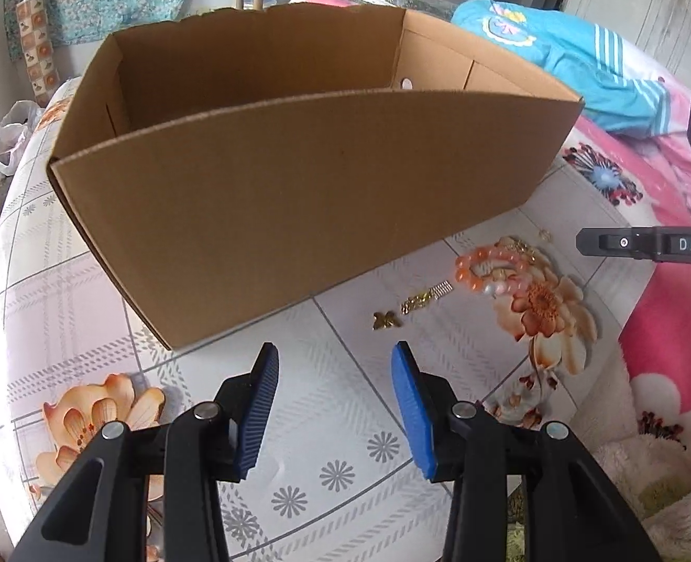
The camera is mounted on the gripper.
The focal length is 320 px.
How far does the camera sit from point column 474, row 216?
20.7 cm
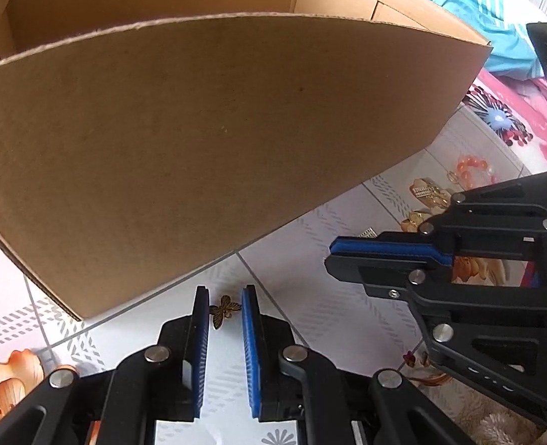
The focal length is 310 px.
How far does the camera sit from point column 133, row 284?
11.0 cm
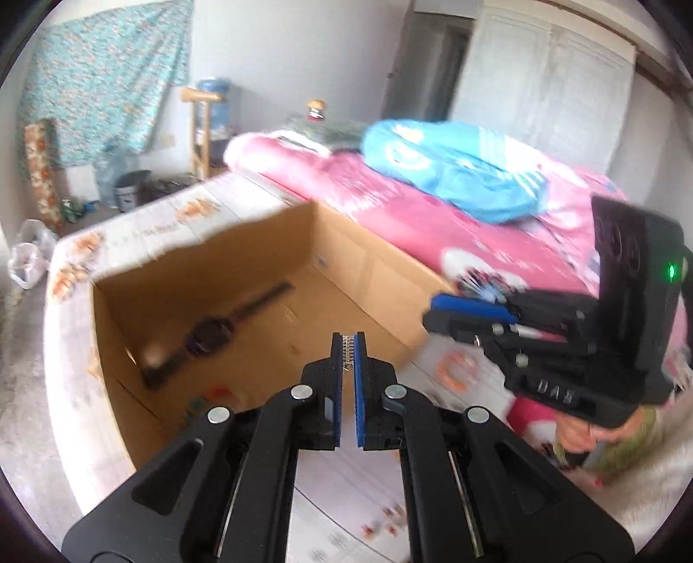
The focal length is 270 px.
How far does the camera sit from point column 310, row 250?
39.3 cm
